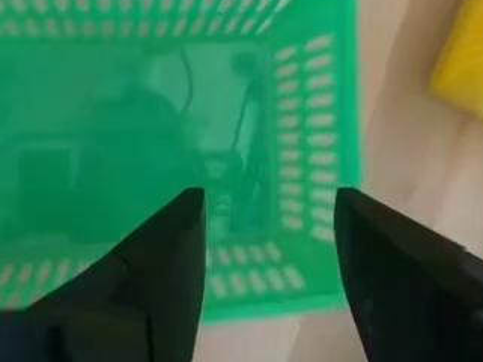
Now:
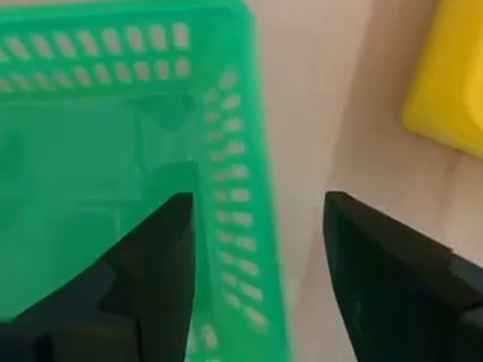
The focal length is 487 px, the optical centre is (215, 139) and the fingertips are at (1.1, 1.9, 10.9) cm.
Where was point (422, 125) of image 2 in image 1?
[450, 92]
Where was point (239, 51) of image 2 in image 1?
[341, 21]
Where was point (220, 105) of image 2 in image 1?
[305, 63]
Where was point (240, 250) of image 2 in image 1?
[313, 183]
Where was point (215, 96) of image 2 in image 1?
[297, 54]
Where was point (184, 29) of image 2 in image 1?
out of view
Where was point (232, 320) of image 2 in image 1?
[295, 238]
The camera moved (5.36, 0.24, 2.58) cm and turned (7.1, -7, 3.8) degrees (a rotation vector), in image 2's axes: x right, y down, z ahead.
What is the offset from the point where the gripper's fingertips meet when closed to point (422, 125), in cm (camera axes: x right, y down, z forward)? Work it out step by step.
In image 1: (450, 92)
Lens distortion: small
Without the rotation = (450, 92) rotated by (-7.1, 7, -3.8) degrees = (525, 133)
Parallax in x = 525 − 422 = 103 px
Pixels from centre = 525 − 215 = 310 px
Depth = (focal length × move right − pixels from centre × move ahead) ÷ parallax = (487 × 5.36 − 310 × 2.58) ÷ 103 = (2610.32 − 799.8) ÷ 103 = 1810.52 ÷ 103 = 17.6 cm
Right of the camera = (x − centre x) × depth ÷ focal length = (422 − 215) × 17.6 ÷ 487 = 7.5 cm
Down from the camera = (y − centre y) × depth ÷ focal length = (125 − 139) × 17.6 ÷ 487 = -0.5 cm
Offset = (right, down, depth) − fingertips = (7.5, -0.5, 17.6) − (1.1, 1.9, 10.9) = (6.4, -2.4, 6.7) cm
Between the fingers? no
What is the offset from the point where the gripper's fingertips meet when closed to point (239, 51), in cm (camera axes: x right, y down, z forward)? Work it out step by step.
In image 1: (341, 21)
Lens distortion: small
Without the rotation = (341, 21) rotated by (-7.1, 7, -3.8) degrees = (397, 70)
Parallax in x = 397 − 239 = 158 px
Pixels from centre = 397 − 215 = 182 px
Depth = (focal length × move right − pixels from centre × move ahead) ÷ parallax = (487 × 5.36 − 182 × 2.58) ÷ 158 = (2610.32 − 469.56) ÷ 158 = 2140.76 ÷ 158 = 13.5 cm
Right of the camera = (x − centre x) × depth ÷ focal length = (239 − 215) × 13.5 ÷ 487 = 0.7 cm
Down from the camera = (y − centre y) × depth ÷ focal length = (51 − 139) × 13.5 ÷ 487 = -2.4 cm
Offset = (right, down, depth) − fingertips = (0.7, -2.4, 13.5) − (1.1, 1.9, 10.9) = (-0.4, -4.3, 2.6) cm
Between the fingers? no
